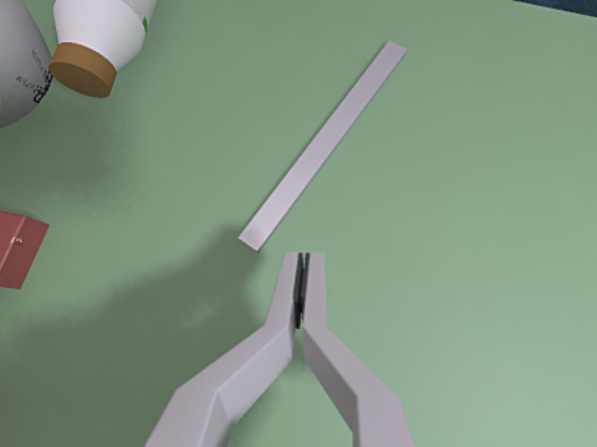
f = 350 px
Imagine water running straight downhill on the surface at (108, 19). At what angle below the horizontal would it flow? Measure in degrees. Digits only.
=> 55
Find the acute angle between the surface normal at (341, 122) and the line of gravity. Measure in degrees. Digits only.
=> 1
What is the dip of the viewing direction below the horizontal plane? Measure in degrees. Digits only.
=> 72
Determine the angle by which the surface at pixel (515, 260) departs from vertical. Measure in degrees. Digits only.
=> 90
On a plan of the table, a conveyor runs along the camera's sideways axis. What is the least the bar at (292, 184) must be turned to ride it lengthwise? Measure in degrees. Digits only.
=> 54
